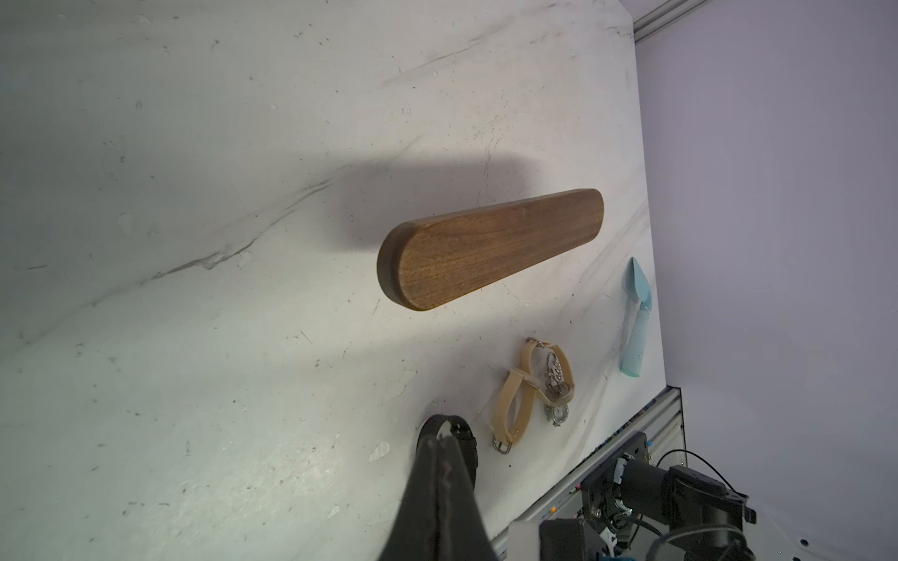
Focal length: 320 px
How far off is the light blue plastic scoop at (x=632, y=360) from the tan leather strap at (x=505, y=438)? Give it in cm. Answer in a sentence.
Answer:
The actual distance between the tan leather strap at (x=505, y=438) and the light blue plastic scoop at (x=632, y=360) is close to 31.1 cm.
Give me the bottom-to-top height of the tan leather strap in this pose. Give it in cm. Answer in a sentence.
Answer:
The tan leather strap stands 2.9 cm high.
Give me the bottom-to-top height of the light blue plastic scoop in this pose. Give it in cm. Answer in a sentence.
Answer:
In this pose, the height of the light blue plastic scoop is 2.4 cm.
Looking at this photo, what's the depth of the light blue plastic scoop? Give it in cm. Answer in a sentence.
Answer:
The camera depth at the light blue plastic scoop is 50.3 cm.
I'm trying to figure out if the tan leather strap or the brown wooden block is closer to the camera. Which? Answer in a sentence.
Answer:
Measured from the camera, the closer of the tan leather strap and the brown wooden block is the brown wooden block.
